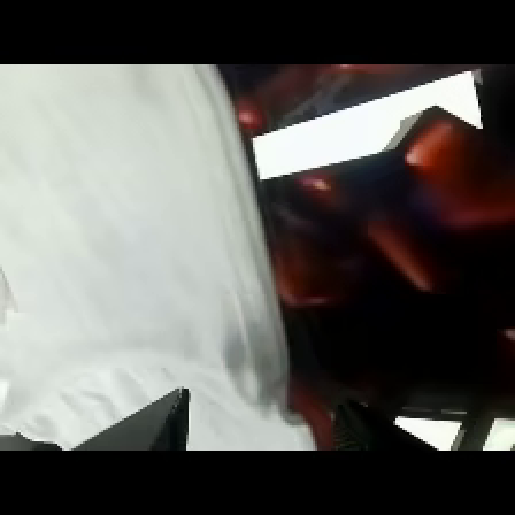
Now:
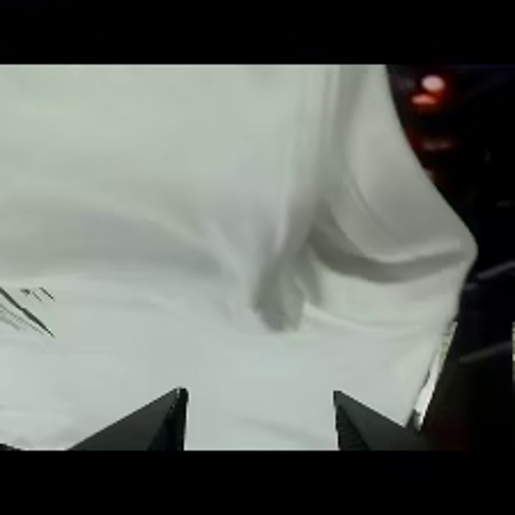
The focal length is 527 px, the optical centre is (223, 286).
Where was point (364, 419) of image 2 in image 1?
on the gripper
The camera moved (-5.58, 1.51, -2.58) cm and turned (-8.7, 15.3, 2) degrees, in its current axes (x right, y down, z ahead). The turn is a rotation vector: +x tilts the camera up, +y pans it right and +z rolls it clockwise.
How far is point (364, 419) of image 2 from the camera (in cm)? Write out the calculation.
Same point in image 1: it moves with the camera, so can't triangulate
Depth ≈ 16.3 cm
